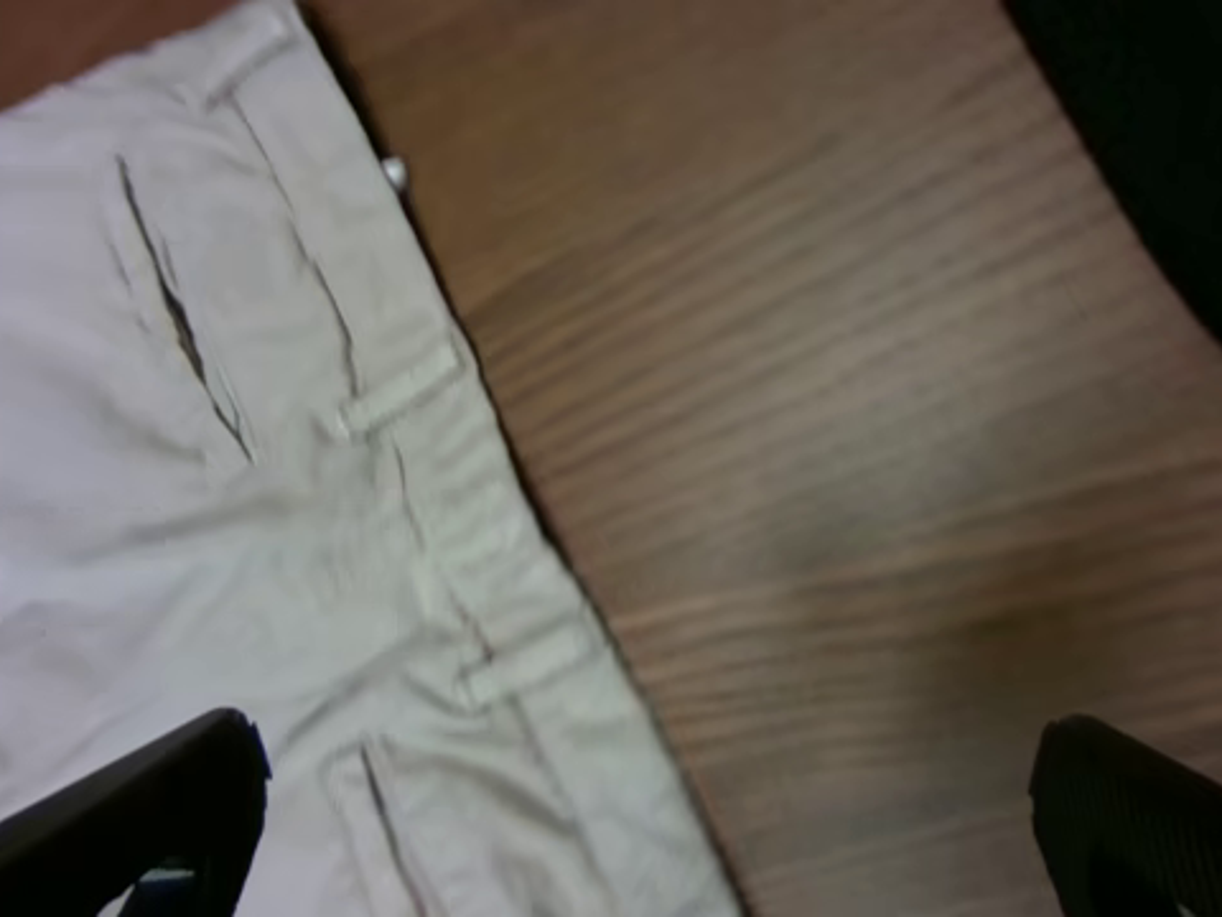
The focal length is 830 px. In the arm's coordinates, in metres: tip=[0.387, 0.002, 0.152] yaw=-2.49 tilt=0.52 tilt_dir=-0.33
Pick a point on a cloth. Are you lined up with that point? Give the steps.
Cloth: pixel (187, 518)
Where the gripper would land: (814, 572)
Offset right in the image ≈ -0.245 m
Offset up in the image ≈ 0.010 m
Image right, in the arm's axes = (cos(yaw), sin(yaw)) = (cos(-2.49), sin(-2.49)) = (-0.795, -0.606)
Image up, in the arm's axes = (-sin(yaw), cos(yaw)) = (0.606, -0.795)
Move = offset right × image right + offset up × image up = -0.245 × (-0.795, -0.606) + 0.010 × (0.606, -0.795) = (0.201, 0.141) m
Target = tip + move = (0.387, 0.002) + (0.201, 0.141) = (0.588, 0.143) m
Distance to move = √(0.201² + 0.141²) = 0.246 m
Lined up (within 0.02 m)? 0.246 ≥ 0.02, so no
